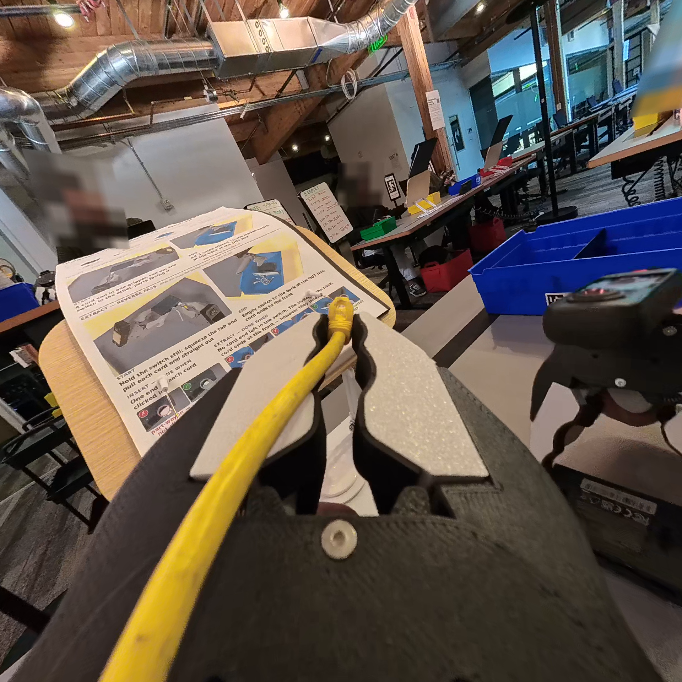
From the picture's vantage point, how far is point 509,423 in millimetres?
347

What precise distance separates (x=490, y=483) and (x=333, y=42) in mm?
4571

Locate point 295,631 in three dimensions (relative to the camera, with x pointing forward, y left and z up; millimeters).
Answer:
(40, 6, -40)

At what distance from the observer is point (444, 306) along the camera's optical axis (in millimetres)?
709

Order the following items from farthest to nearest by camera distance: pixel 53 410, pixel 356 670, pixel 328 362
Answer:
pixel 53 410 → pixel 328 362 → pixel 356 670

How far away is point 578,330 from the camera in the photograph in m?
0.160

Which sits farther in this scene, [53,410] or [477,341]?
[53,410]

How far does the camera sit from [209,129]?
4049 millimetres

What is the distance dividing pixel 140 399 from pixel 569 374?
37.3 centimetres

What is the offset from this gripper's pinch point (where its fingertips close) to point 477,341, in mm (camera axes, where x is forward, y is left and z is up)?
(380, -249, -11)

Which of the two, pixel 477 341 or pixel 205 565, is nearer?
pixel 205 565

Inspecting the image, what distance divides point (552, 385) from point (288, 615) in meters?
0.270

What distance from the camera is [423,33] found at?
4.155 m

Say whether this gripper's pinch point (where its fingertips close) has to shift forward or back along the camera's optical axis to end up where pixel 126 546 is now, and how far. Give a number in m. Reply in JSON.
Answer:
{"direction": "back", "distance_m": 0.091}

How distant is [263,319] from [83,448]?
194 mm

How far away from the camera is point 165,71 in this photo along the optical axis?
97.72 inches

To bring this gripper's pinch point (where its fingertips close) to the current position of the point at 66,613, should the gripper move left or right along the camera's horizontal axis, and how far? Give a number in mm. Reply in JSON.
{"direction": "left", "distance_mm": 43}

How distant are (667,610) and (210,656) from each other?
0.970ft

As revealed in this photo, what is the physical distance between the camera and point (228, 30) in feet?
8.437

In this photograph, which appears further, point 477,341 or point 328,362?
point 477,341

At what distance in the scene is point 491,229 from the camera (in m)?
3.052

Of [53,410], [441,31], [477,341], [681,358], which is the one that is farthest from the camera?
[441,31]

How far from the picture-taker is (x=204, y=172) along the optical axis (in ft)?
13.278

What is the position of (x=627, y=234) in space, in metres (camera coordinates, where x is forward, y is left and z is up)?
(0.508, -0.508, 0.189)

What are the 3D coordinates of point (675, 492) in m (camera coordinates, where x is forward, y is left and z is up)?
(0.228, -0.267, -0.121)

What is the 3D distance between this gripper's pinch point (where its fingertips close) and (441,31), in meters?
5.195

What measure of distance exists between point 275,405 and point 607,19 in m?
8.027
